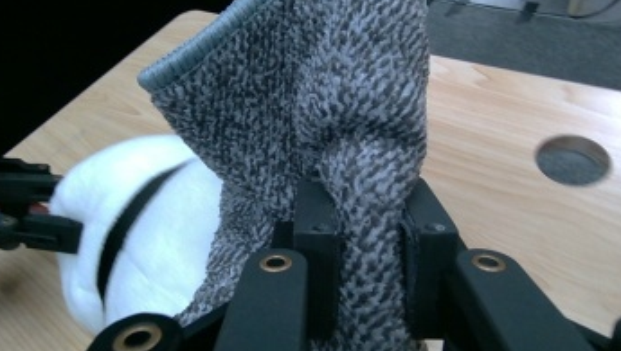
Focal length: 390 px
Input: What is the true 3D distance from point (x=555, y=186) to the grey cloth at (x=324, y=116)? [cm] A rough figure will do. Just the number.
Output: 26
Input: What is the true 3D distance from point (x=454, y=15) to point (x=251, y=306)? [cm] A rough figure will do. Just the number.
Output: 169
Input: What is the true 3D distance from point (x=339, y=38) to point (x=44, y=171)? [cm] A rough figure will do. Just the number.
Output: 31
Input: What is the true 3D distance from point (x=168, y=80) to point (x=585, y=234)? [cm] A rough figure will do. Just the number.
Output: 27
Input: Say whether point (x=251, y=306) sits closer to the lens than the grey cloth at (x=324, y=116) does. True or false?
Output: True
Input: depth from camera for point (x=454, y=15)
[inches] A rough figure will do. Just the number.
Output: 60
